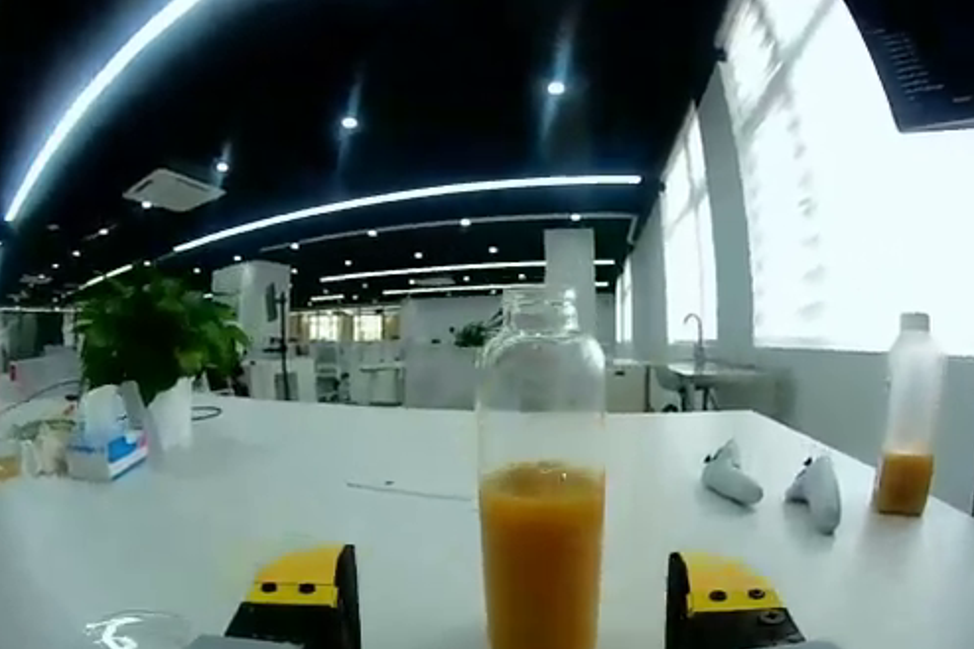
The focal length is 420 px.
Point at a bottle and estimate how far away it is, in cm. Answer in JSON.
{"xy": [539, 389], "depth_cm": 18.9}
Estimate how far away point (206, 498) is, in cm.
37.9
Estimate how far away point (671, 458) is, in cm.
59.5
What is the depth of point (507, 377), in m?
0.193
